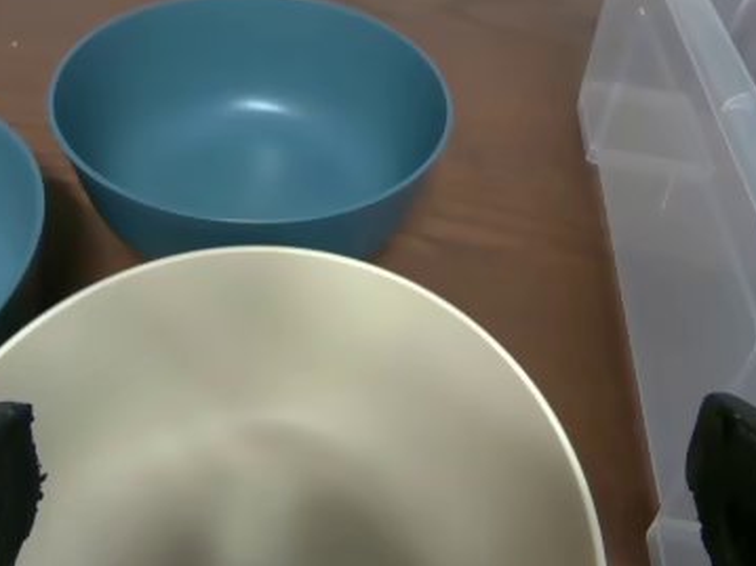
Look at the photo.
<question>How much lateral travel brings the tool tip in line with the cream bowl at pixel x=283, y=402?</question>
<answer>It's 2.2 cm to the left.</answer>
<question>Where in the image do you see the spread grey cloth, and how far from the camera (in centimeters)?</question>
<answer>I don't see any spread grey cloth in this image.</answer>
